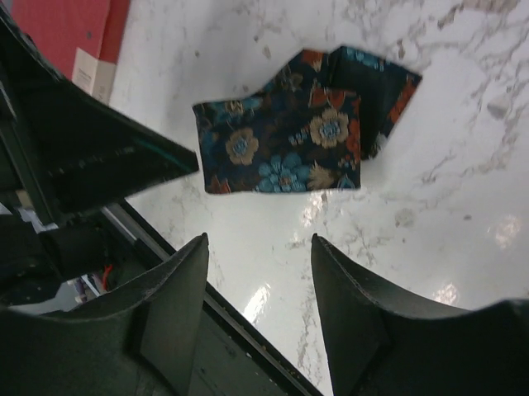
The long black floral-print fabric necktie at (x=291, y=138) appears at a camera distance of 19.6 cm.
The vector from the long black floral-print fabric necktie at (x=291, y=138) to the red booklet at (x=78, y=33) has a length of 28.9 cm.
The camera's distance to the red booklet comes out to 33.6 cm.
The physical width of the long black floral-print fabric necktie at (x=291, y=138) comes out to 13.2 cm.
